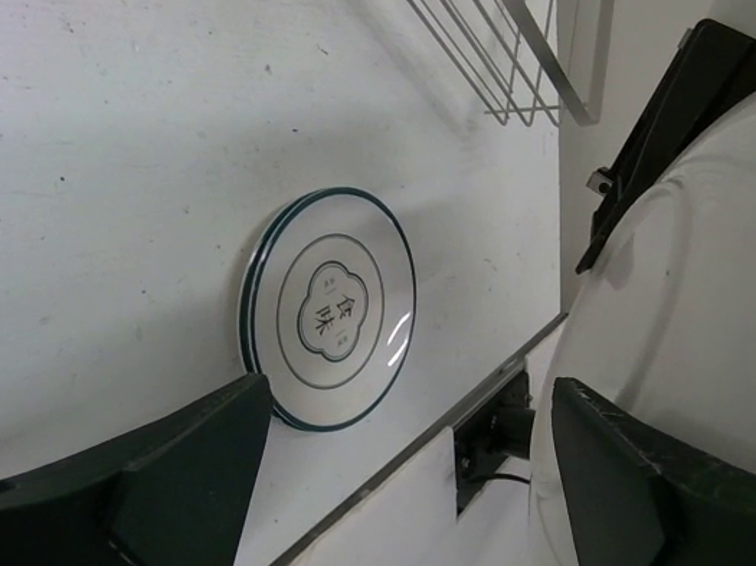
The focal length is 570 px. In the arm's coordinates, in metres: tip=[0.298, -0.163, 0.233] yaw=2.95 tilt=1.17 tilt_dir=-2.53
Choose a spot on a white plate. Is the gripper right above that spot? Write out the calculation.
White plate: at (329, 291)
Where the gripper would land: (22, 321)
Offset right in the picture ≈ 0.204 m
Offset up in the picture ≈ -0.003 m
Picture right, in the arm's axes = (cos(yaw), sin(yaw)) = (cos(2.95), sin(2.95)) = (-0.982, 0.190)
Picture up, in the arm's axes = (-sin(yaw), cos(yaw)) = (-0.190, -0.982)
Move = offset right × picture right + offset up × picture up = 0.204 × (-0.982, 0.190) + (-0.003) × (-0.190, -0.982) = (-0.200, 0.042) m
New position = tip + move = (0.298, -0.163) + (-0.200, 0.042) = (0.098, -0.121) m
Distance to move = √((-0.200)² + 0.042²) = 0.204 m
Lined up (within 0.02 m)? 0.204 ≥ 0.02, so no
